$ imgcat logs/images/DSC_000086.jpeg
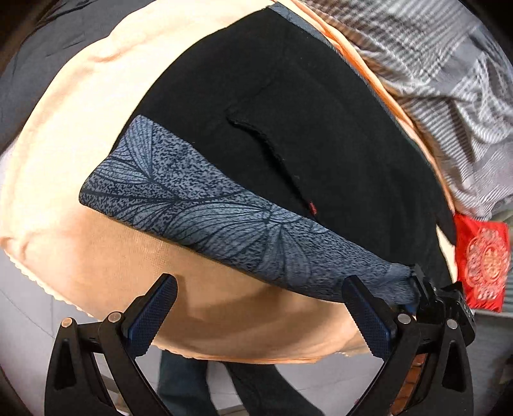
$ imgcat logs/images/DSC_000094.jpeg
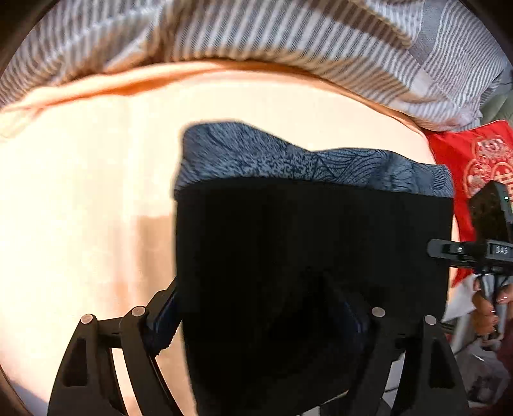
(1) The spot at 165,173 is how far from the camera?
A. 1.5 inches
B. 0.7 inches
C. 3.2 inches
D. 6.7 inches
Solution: D. 6.7 inches
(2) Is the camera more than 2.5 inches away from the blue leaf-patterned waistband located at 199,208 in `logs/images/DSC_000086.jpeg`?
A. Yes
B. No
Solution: A. Yes
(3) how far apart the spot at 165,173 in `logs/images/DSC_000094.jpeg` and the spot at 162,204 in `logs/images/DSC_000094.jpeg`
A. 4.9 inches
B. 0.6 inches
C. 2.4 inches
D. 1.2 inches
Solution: D. 1.2 inches
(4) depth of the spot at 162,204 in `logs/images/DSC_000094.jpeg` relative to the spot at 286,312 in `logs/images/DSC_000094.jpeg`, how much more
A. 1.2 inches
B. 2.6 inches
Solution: B. 2.6 inches
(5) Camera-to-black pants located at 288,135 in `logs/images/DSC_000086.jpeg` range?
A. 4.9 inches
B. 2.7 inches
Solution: A. 4.9 inches
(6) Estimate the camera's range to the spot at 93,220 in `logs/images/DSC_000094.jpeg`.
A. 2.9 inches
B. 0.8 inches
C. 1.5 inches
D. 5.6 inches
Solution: D. 5.6 inches
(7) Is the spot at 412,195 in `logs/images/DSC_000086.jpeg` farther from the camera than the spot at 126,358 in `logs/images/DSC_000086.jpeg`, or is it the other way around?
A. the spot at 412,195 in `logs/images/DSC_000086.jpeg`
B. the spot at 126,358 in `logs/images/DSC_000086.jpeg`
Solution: A. the spot at 412,195 in `logs/images/DSC_000086.jpeg`
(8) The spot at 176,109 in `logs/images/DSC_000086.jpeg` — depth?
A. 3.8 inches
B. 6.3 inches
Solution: A. 3.8 inches
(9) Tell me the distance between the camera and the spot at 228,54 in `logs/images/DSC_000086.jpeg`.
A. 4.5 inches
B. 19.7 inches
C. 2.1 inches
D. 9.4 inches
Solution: A. 4.5 inches
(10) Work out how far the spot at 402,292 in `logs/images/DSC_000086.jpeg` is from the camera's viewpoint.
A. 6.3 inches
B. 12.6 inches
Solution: A. 6.3 inches
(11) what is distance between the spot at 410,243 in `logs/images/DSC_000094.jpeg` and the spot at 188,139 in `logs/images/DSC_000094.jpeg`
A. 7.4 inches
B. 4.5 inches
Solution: A. 7.4 inches
